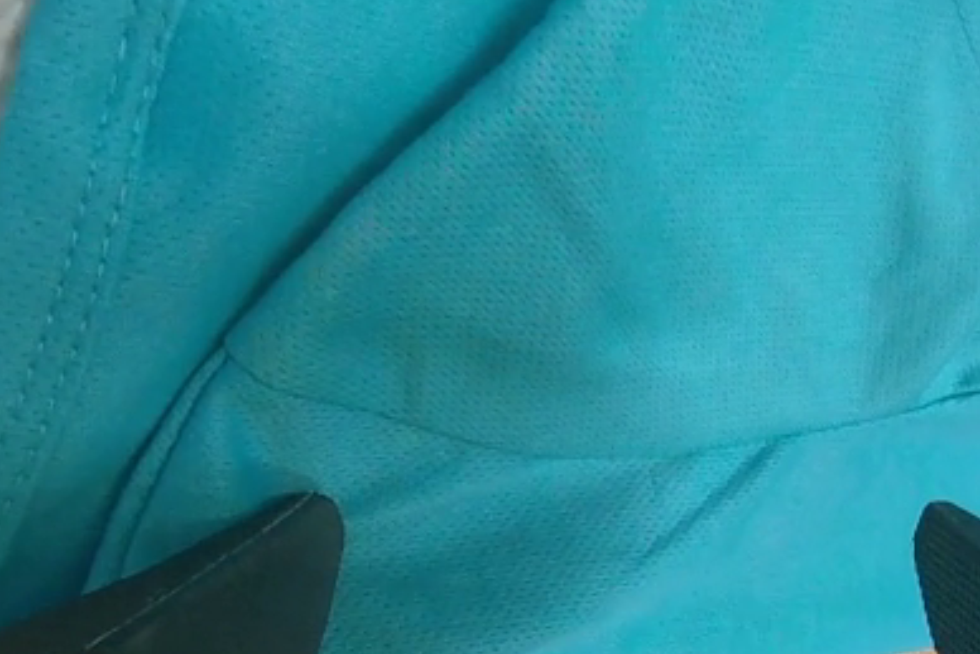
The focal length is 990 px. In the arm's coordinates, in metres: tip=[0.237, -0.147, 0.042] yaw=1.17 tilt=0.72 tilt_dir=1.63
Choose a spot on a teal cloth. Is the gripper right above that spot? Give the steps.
Teal cloth: at (572, 175)
Going straight down, the gripper lands at: (539, 450)
Offset right in the image ≈ 0.008 m
Offset up in the image ≈ 0.046 m
Image right, in the arm's axes = (cos(yaw), sin(yaw)) = (cos(1.17), sin(1.17)) = (0.390, 0.921)
Image up, in the arm's axes = (-sin(yaw), cos(yaw)) = (-0.921, 0.390)
Move = offset right × image right + offset up × image up = 0.008 × (0.390, 0.921) + 0.046 × (-0.921, 0.390) = (-0.039, 0.025) m
Goal = tip + move = (0.237, -0.147) + (-0.039, 0.025) = (0.198, -0.122) m
Length of the move = √((-0.039)² + 0.025²) = 0.046 m
Lined up (within 0.02 m)? 0.046 ≥ 0.02, so no
